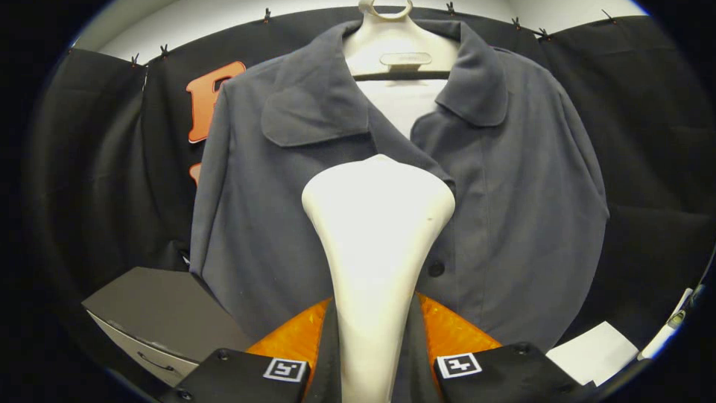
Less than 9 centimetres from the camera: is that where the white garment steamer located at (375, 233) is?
no
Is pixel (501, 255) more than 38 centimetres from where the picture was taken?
no
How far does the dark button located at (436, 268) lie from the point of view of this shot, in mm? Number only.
202
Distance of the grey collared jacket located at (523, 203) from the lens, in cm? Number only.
20.0
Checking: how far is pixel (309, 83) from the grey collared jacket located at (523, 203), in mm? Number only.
240
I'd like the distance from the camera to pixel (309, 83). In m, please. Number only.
0.192
